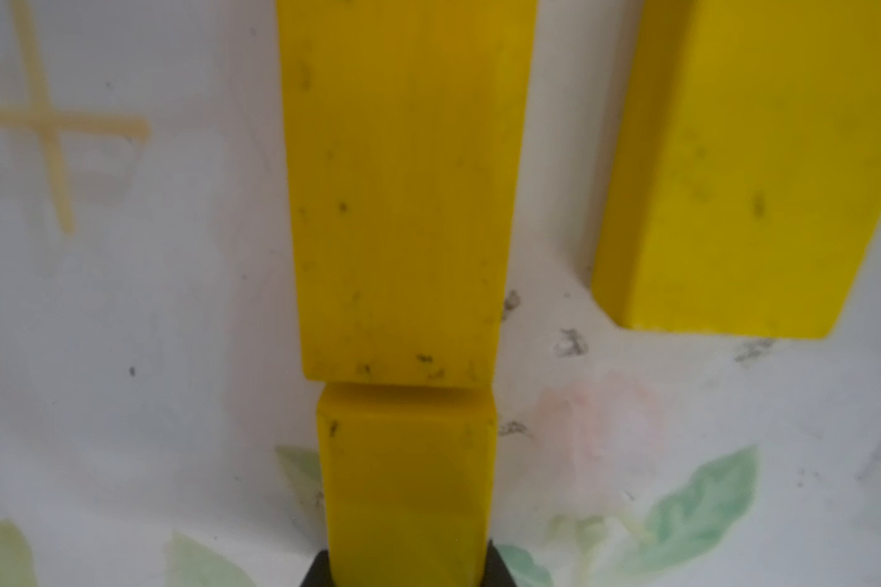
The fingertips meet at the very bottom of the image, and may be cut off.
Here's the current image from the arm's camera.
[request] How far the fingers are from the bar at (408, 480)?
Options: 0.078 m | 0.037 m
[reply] 0.037 m
